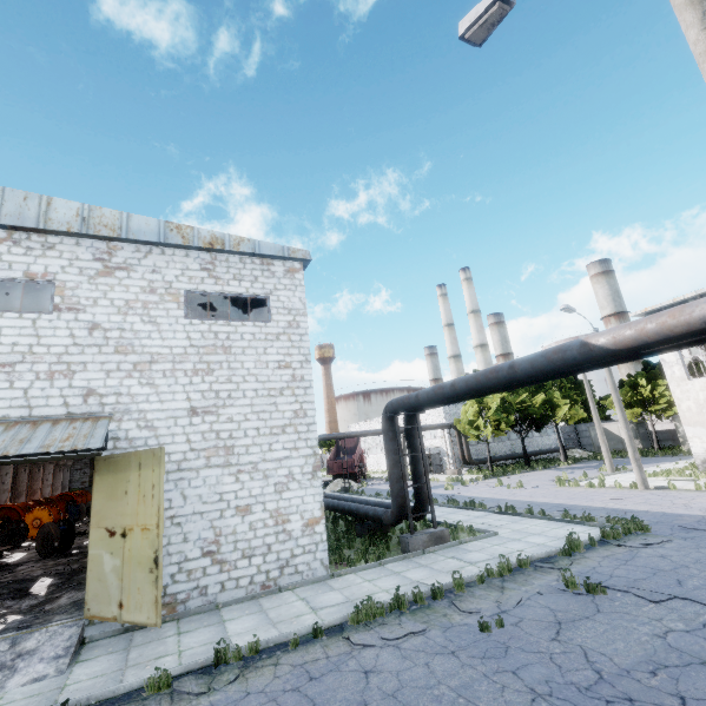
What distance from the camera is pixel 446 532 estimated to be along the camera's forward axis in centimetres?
1377

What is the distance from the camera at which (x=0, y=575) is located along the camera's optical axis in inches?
590

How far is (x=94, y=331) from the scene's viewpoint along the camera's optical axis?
11.1 meters

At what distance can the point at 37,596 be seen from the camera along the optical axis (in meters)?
12.1

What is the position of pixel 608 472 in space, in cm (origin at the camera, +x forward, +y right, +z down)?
(2799, 1855, 861)

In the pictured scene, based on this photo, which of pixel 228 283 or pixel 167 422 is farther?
pixel 228 283

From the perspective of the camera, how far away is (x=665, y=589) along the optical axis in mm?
8428

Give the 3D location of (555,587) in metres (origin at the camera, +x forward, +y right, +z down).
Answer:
(9.17, 4.79, 5.54)

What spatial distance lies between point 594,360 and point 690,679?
4.95m

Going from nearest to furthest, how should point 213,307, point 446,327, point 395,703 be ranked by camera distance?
1. point 395,703
2. point 213,307
3. point 446,327

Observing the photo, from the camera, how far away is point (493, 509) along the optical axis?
1952cm

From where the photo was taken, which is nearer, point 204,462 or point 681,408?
point 204,462

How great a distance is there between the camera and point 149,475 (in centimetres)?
930

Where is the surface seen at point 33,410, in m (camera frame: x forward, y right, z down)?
(10.03, -8.61, 1.54)

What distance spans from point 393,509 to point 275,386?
6342mm

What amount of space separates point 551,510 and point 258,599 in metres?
13.8

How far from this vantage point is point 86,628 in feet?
30.7

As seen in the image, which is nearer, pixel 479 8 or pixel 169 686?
pixel 479 8

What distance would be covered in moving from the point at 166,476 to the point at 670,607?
12.2 meters

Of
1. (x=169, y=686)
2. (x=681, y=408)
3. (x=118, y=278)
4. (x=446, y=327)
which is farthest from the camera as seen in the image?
(x=446, y=327)

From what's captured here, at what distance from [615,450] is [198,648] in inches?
1864

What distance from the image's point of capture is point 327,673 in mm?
6698

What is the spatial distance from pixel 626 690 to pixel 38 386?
13908 millimetres
